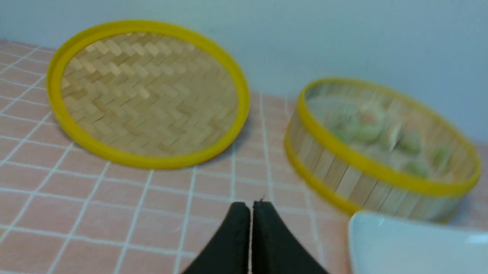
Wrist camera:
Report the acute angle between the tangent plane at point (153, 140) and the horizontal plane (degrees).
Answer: 5°
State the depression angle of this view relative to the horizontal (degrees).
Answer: 31°
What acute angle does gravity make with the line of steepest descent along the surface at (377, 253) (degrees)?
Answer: 83°
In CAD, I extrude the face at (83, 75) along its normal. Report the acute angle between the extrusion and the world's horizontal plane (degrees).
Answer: 64°
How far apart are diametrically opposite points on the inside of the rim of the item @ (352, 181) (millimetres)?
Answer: 250mm
